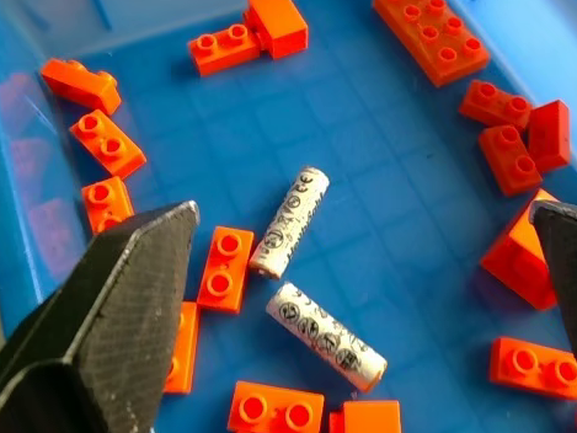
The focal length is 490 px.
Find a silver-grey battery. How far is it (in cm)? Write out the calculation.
Location: (292, 308)
Endpoints: (275, 294), (379, 380)
Size in pixels = √((379 − 275)² + (380 − 294)²) = 135 px
True size ≈ 4.7 cm
Depth = focal length × true size / size in pixels = 490 × 4.7 / 135 = 17.1 cm
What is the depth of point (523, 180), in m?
0.213
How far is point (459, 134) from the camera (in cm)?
23.1
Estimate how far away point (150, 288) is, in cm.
7.6
